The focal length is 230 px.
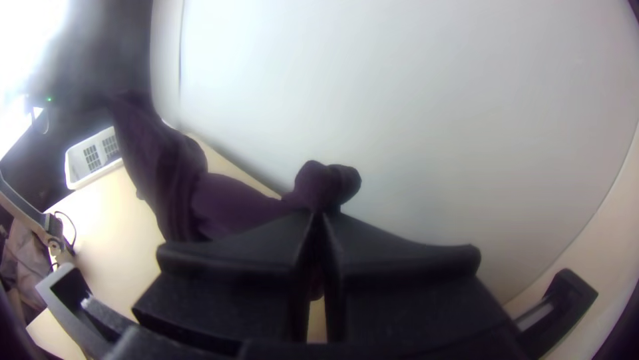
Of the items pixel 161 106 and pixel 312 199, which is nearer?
pixel 312 199

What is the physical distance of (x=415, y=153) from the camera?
548 millimetres

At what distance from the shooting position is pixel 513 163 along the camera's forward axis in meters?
0.415

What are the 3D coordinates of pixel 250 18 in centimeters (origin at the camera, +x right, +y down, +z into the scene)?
(-23.7, -46.0, 65.9)

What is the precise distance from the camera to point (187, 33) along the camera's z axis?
0.879 meters

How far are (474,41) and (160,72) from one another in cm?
162.4

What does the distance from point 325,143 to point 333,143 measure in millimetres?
29

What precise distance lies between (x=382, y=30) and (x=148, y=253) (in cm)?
79.6

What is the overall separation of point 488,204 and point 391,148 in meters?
0.320

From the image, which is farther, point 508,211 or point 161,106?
point 161,106

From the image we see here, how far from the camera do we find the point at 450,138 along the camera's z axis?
0.488 metres

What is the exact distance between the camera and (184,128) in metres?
1.159

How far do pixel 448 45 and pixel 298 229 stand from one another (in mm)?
526

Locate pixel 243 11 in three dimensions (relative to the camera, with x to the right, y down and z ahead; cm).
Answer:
(-27.2, -50.2, 66.4)

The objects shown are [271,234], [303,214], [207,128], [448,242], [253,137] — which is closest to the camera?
[271,234]

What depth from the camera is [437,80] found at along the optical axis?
45.7 centimetres

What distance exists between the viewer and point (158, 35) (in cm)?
105.7

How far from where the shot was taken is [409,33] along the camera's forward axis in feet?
1.475

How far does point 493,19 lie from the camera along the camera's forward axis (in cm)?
33.0

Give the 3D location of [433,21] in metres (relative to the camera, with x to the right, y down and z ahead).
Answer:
(0.258, -0.299, 0.409)

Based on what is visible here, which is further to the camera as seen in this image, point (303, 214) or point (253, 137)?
point (253, 137)

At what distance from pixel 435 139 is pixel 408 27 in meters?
0.277

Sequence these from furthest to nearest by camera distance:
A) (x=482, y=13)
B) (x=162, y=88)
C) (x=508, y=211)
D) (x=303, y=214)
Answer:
(x=162, y=88), (x=508, y=211), (x=482, y=13), (x=303, y=214)
